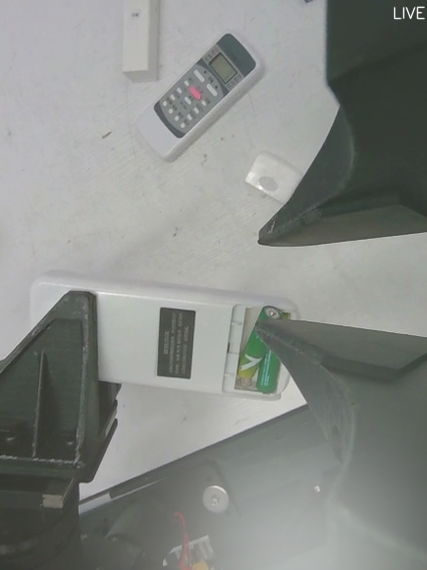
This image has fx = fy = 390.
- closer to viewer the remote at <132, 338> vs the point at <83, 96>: the remote at <132, 338>
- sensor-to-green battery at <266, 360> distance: 192 millimeters
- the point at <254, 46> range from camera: 365 millimeters
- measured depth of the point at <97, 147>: 414 millimeters
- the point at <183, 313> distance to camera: 185 millimeters
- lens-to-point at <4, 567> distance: 207 millimeters
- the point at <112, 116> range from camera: 407 millimeters
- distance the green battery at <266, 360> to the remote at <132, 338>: 67 millimeters
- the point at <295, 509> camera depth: 394 millimeters
